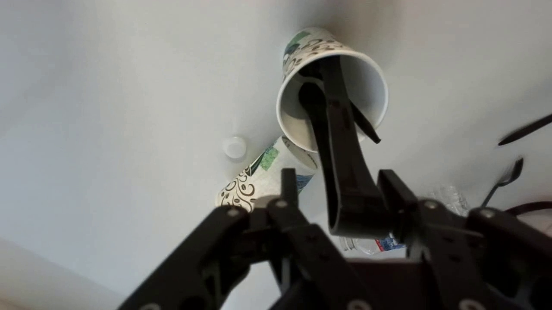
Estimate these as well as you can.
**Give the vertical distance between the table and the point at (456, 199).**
2.3 centimetres

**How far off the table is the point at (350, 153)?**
19.7 centimetres

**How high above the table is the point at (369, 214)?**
23.6 centimetres

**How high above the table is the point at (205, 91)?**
0.0 centimetres

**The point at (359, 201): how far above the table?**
23.0 centimetres

